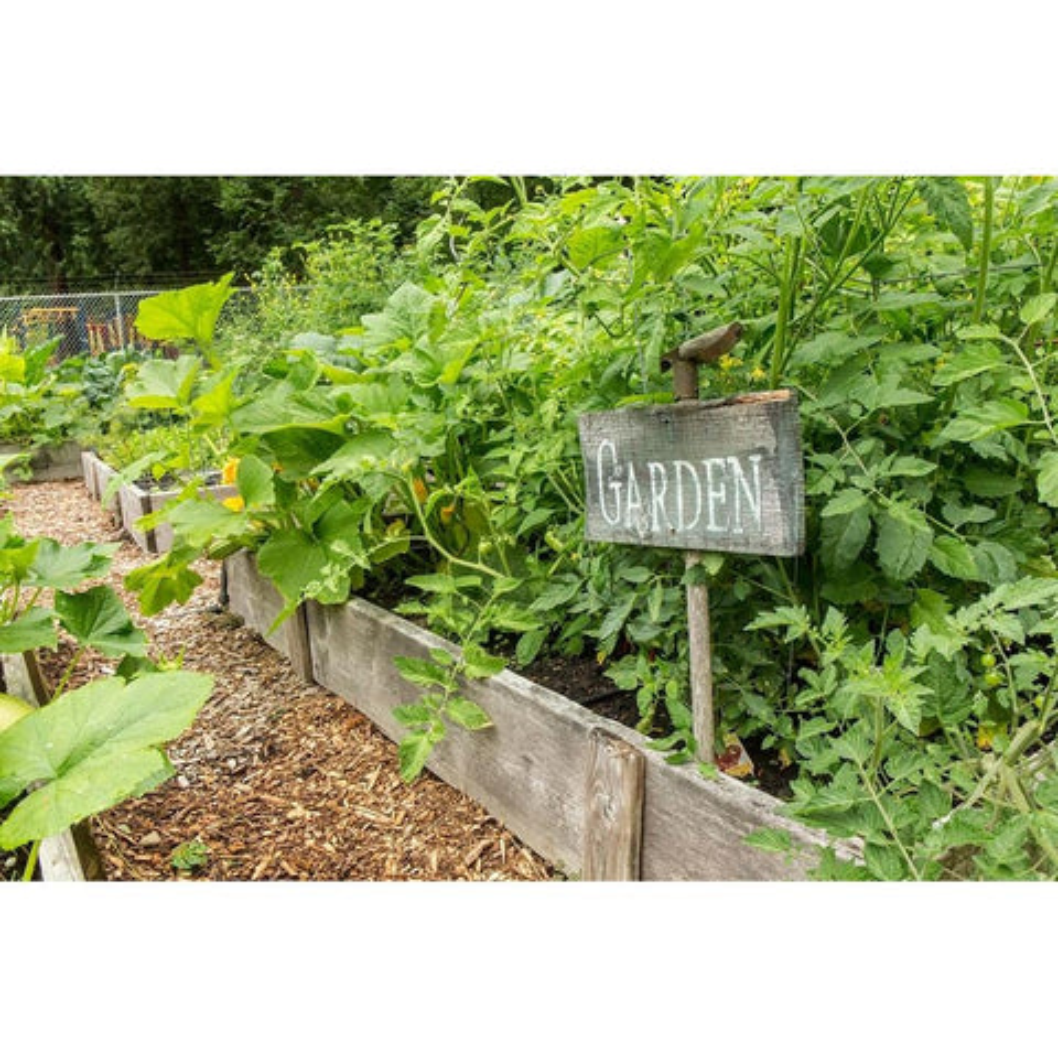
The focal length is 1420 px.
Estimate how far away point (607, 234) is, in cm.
252.5
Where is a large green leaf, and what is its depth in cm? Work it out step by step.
Position in the image: (186, 314)
Edges: (137, 329), (232, 292)
Size in pixels = sqrt((232 - 137)**2 + (329 - 292)**2) = 102 px
Actual size ~ 25.1 cm
Depth = focal length * actual size / size in pixels = 1420 * 25.1 / 102 = 349.4 cm
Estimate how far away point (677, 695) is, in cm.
263.2
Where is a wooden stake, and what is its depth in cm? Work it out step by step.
Position in the image: (693, 558)
Edges: (697, 338), (706, 761)
Size in pixels = sqrt((706 - 697)**2 + (761 - 338)**2) = 423 px
Actual size ~ 72.2 cm
Depth = focal length * actual size / size in pixels = 1420 * 72.2 / 423 = 242.4 cm
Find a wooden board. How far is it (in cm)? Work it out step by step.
Position in the image: (534, 752)
Edges: (230, 594), (803, 876)
Size in pixels = sqrt((803 - 230)**2 + (876 - 594)**2) = 639 px
Actual size ~ 126.8 cm
Depth = focal length * actual size / size in pixels = 1420 * 126.8 / 639 = 281.8 cm
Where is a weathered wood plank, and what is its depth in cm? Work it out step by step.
Position in the image: (697, 474)
Edges: (585, 472), (803, 477)
Size in pixels = sqrt((803 - 585)**2 + (477 - 472)**2) = 218 px
Actual size ~ 36.3 cm
Depth = focal length * actual size / size in pixels = 1420 * 36.3 / 218 = 236.4 cm
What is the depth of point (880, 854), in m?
1.982
